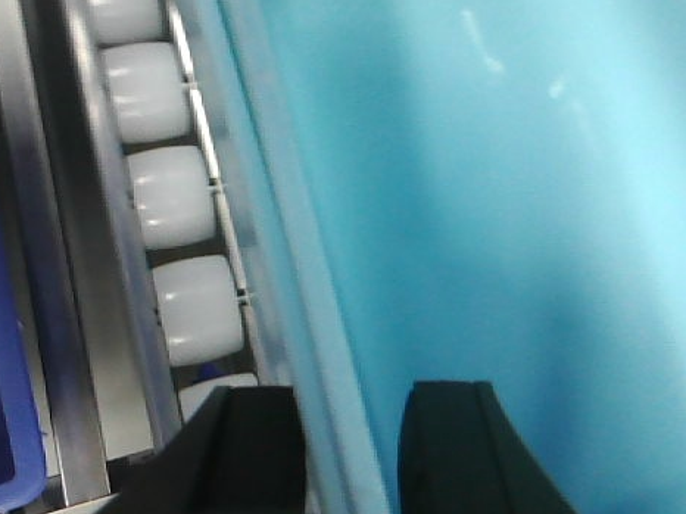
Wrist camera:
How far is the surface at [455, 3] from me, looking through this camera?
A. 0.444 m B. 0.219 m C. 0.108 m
B.
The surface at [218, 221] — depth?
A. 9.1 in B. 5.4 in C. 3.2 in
A.
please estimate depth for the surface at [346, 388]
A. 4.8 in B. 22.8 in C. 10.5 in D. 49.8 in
A.
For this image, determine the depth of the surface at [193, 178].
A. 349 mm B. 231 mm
B.
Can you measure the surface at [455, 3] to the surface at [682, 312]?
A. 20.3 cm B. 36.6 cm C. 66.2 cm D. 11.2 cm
D.
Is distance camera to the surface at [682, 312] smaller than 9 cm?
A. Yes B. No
B.
